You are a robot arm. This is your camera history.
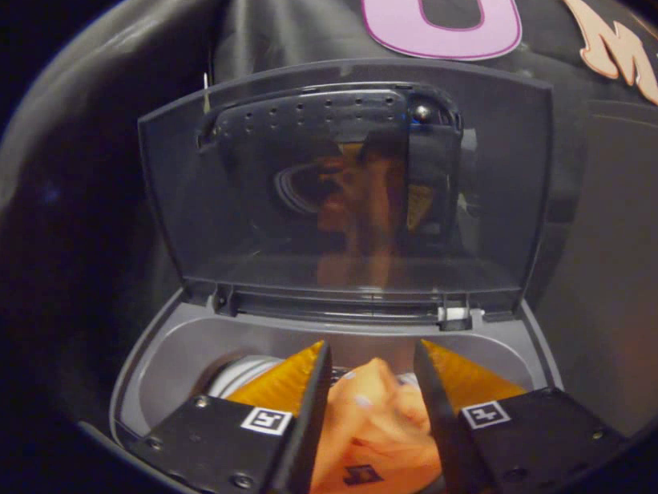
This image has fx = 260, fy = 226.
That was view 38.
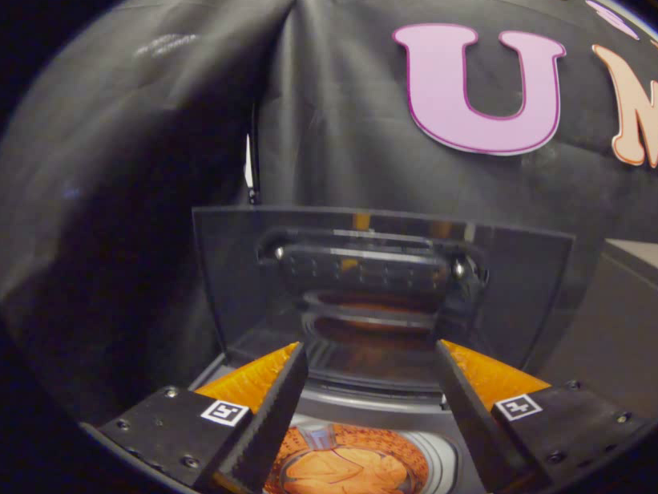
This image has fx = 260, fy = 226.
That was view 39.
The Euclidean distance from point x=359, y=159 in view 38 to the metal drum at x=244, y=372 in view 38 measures 9.4in.
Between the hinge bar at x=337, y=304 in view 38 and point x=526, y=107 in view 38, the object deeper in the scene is the hinge bar at x=337, y=304 in view 38.
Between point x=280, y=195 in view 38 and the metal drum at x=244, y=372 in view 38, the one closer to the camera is point x=280, y=195 in view 38.
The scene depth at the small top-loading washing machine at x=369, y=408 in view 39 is 8.7in.
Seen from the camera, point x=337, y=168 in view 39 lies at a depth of 17.8in.
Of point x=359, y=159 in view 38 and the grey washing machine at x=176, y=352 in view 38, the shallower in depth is point x=359, y=159 in view 38.
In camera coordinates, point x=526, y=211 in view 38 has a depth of 6.3in.
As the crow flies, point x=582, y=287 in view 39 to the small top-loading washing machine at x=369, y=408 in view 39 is 18.6in.
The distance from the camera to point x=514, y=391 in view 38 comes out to 2.7in.
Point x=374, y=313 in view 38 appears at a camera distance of 8.7in.
